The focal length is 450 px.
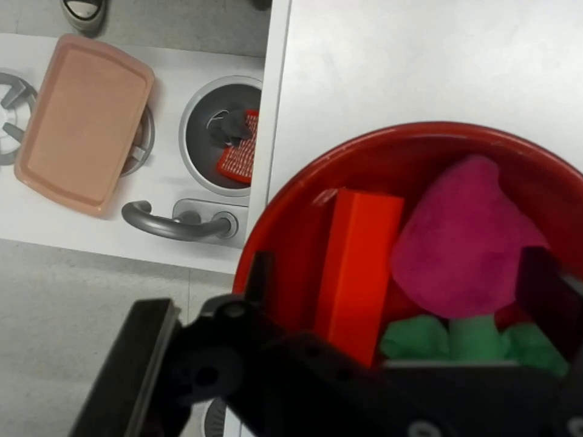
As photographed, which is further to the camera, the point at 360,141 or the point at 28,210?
the point at 28,210

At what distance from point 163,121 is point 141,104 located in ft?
0.130

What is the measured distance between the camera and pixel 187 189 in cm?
64.5

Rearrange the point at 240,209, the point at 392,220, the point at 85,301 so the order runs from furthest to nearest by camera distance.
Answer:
the point at 85,301 → the point at 240,209 → the point at 392,220

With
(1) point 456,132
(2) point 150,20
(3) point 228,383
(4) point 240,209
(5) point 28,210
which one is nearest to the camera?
(3) point 228,383

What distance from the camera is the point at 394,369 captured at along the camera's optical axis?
0.094m

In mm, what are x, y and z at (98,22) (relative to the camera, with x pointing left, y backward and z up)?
(456, -1085, 464)

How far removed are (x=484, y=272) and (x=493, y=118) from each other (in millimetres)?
80

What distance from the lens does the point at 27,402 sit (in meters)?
1.224

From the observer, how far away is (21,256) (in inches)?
47.36

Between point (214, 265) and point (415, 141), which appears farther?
point (214, 265)

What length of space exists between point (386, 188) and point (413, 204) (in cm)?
1.5

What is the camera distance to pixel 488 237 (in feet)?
0.588

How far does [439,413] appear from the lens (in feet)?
0.244

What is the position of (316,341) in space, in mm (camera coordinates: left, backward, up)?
(-5, -95, -26)

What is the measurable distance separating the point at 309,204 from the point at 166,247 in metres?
0.495

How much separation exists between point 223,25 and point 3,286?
2.893ft

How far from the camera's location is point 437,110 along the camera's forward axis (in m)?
0.217

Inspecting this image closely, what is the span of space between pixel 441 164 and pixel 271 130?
3.53 inches

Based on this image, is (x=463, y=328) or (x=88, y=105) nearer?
(x=463, y=328)

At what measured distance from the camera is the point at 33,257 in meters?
1.197

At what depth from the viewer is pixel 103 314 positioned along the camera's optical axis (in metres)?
1.169

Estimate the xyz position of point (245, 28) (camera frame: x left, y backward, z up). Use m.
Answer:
(0.107, -1.042, 0.442)
